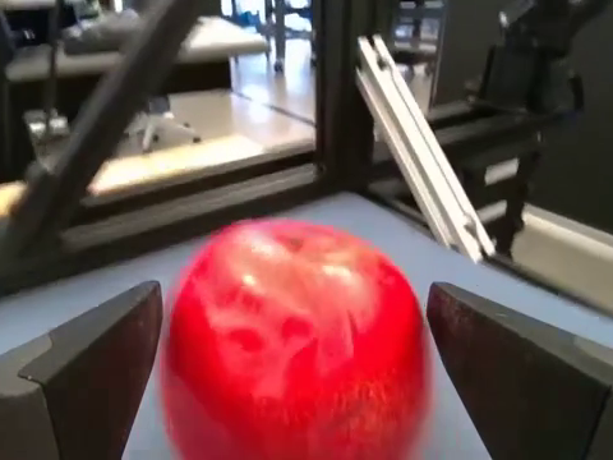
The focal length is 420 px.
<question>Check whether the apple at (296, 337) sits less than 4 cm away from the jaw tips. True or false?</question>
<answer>True</answer>
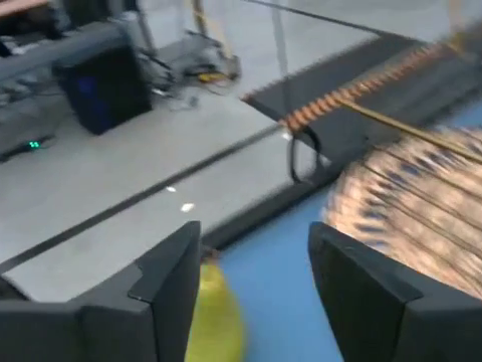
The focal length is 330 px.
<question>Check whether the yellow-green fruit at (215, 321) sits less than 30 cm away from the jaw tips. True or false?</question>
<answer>True</answer>
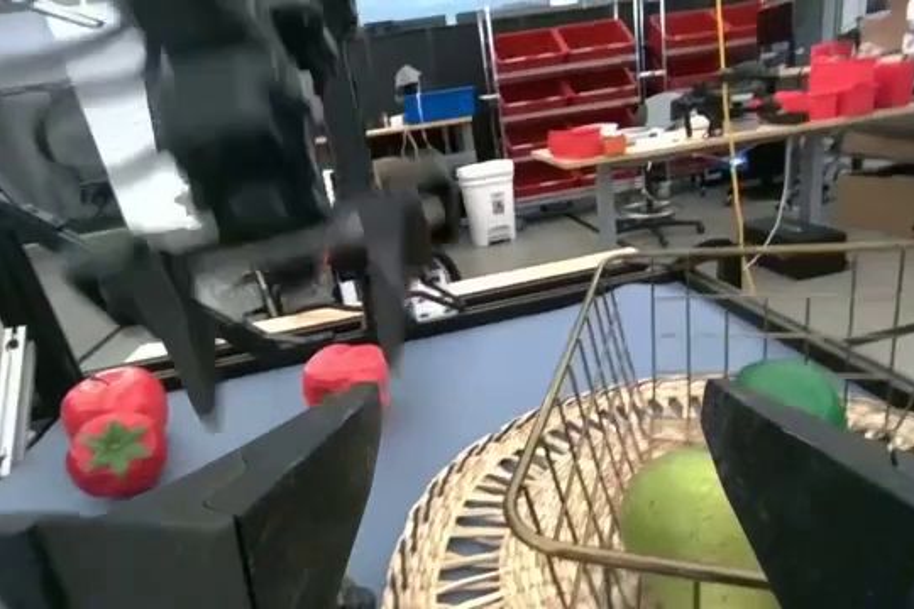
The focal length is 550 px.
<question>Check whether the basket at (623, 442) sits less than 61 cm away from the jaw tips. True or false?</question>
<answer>True</answer>
